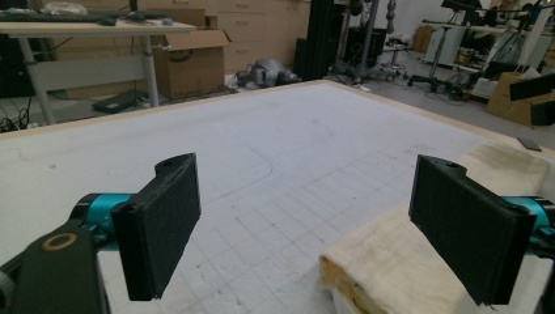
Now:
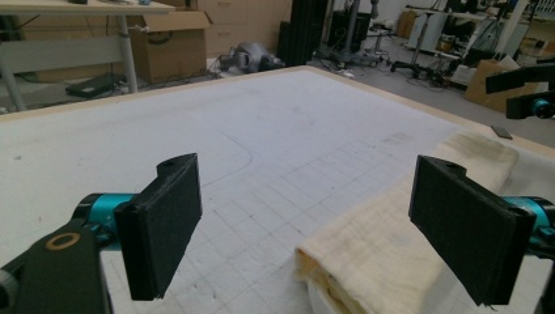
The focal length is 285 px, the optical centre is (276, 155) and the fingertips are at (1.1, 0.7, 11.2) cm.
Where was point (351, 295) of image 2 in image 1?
[378, 304]
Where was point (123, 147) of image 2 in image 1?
[148, 156]
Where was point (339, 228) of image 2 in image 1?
[363, 237]
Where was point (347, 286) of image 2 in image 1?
[374, 295]
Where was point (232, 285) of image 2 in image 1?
[256, 293]
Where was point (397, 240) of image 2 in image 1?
[423, 250]
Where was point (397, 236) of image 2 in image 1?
[423, 246]
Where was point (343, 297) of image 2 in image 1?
[370, 307]
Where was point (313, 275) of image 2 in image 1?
[338, 284]
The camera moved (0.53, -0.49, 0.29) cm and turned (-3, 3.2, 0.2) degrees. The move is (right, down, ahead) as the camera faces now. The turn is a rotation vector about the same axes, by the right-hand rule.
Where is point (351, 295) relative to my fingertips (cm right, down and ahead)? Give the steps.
In image 1: (378, 304)
Lens distortion: small
With the camera's turn undone = (378, 304) rotated by (3, -3.2, -0.2) degrees = (359, 283)
Disparity in y = 283 − 295 = -12 px
Pixels from centre = 283 − 155 = 128 px
Depth = (focal length × move down − pixels from centre × move ahead) ÷ disparity = (285 × (-0.49) − 128 × 0.29) ÷ (-12) = (-139.65 − 37.12) ÷ (-12) = -176.77 ÷ (-12) = 14.7 cm
Right of the camera = (x − centre x) × depth ÷ focal length = (351 − 276) × 14.7 ÷ 285 = 3.9 cm
Down from the camera = (y − centre y) × depth ÷ focal length = (295 − 155) × 14.7 ÷ 285 = 7.2 cm
From the fingertips = (right, down, depth) − fingertips = (3.9, 7.2, 14.7) − (1.1, 0.7, 11.2) = (2.8, 6.5, 3.5) cm
Between the fingers? no
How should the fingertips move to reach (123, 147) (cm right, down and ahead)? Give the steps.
In image 1: (148, 156)
Lens distortion: small
With the camera's turn undone = (148, 156) rotated by (3, -3.2, -0.2) degrees = (128, 141)
Disparity in y = 141 − 147 = -6 px, too small to triangulate
Estimated depth ≈ 29.9 cm
Right of the camera ≈ -16.2 cm
Down from the camera ≈ -0.9 cm
From the fingertips = (right, down, depth) − fingertips = (-16.2, -0.9, 29.9) − (1.1, 0.7, 11.2) = (-17.3, -1.6, 18.7) cm
Between the fingers? no
